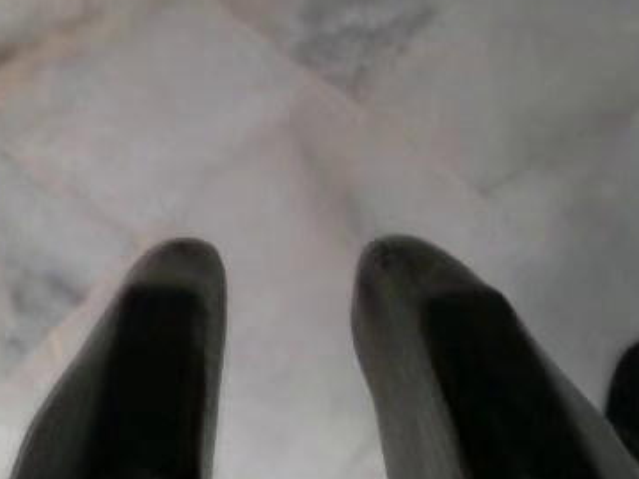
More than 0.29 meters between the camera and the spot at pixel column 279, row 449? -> yes
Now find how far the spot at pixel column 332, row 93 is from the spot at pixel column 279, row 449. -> 0.340 meters
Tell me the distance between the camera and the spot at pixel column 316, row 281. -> 0.679 meters
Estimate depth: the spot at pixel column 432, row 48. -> 0.684 meters
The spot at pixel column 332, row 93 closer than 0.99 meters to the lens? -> yes
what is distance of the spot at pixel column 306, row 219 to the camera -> 0.680 meters
